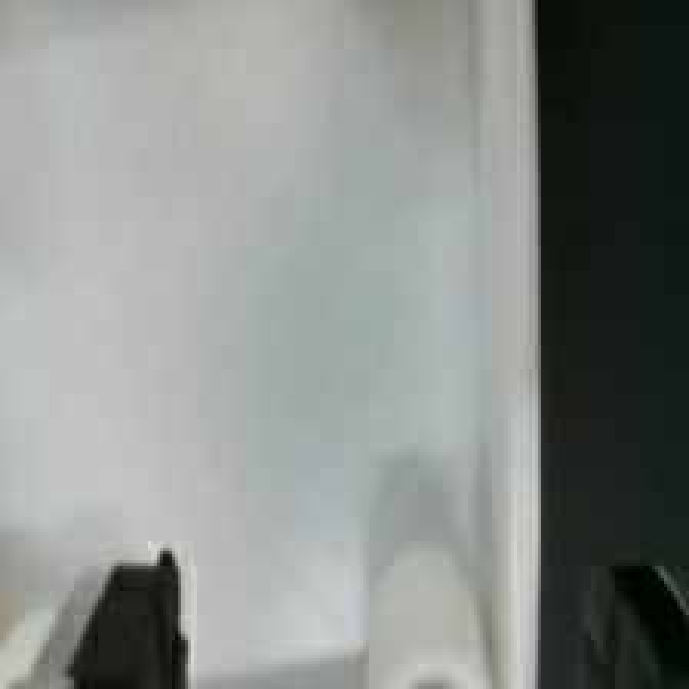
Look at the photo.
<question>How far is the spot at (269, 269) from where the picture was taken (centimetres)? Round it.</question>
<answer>15 cm</answer>
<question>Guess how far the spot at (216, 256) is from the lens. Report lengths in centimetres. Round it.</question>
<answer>15 cm</answer>
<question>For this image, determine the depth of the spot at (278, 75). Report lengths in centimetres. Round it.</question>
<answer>14 cm</answer>
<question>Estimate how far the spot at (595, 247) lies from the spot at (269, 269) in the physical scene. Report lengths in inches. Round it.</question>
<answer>5 in</answer>
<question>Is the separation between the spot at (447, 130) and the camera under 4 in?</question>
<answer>Nope</answer>
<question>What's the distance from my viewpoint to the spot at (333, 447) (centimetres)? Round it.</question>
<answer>15 cm</answer>
